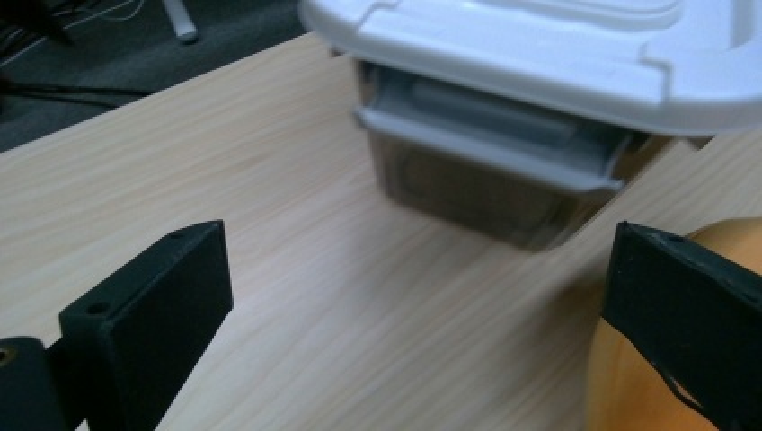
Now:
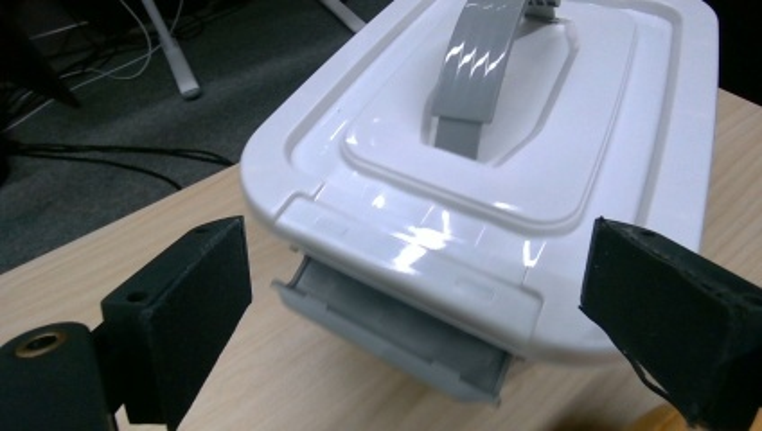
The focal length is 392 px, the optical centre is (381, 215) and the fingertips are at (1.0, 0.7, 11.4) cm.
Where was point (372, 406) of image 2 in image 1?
[387, 267]
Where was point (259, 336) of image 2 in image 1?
[272, 208]
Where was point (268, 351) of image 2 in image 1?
[280, 220]
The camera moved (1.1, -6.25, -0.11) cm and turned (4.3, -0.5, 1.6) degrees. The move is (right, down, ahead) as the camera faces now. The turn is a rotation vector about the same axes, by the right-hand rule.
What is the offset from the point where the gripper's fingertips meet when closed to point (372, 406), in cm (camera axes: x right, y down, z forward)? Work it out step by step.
Match in image 1: (387, 267)
Lens distortion: small
Without the rotation = (387, 267) rotated by (-4.3, 0.5, -1.6) degrees = (392, 297)
Parallax in y = 297 - 406 = -109 px
Pixels from centre = 297 - 215 = 82 px
Depth = (focal length · move down - pixels from centre · move ahead) / parallax = (392 · (-6.25) - 82 · (-0.11)) / (-109) = (-2450 - (-9.02)) / (-109) = -2440.98 / (-109) = 22.4 cm
Right of the camera = (x - centre x) · depth / focal length = (372 - 381) · 22.4 / 392 = -0.5 cm
Down from the camera = (y - centre y) · depth / focal length = (406 - 215) · 22.4 / 392 = 10.9 cm
From the fingertips = (right, down, depth) - fingertips = (-0.5, 10.9, 22.4) - (1.0, 0.7, 11.4) = (-1.5, 10.2, 11.0) cm
Would the fingertips close on that exact spot? no
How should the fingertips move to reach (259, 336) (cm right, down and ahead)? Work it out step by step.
Match in image 1: (272, 208)
Lens distortion: small
Without the rotation = (272, 208) rotated by (-4.3, 0.5, -1.6) degrees = (276, 240)
Parallax in y = 240 - 336 = -96 px
Pixels from centre = 240 - 215 = 25 px
Depth = (focal length · move down - pixels from centre · move ahead) / parallax = (392 · (-6.25) - 25 · (-0.11)) / (-96) = (-2450 - (-2.75)) / (-96) = -2447.25 / (-96) = 25.5 cm
Right of the camera = (x - centre x) · depth / focal length = (259 - 381) · 25.5 / 392 = -7.9 cm
Down from the camera = (y - centre y) · depth / focal length = (336 - 215) · 25.5 / 392 = 7.9 cm
From the fingertips = (right, down, depth) - fingertips = (-7.9, 7.9, 25.5) - (1.0, 0.7, 11.4) = (-8.9, 7.2, 14.1) cm
Would the fingertips close on that exact spot? no
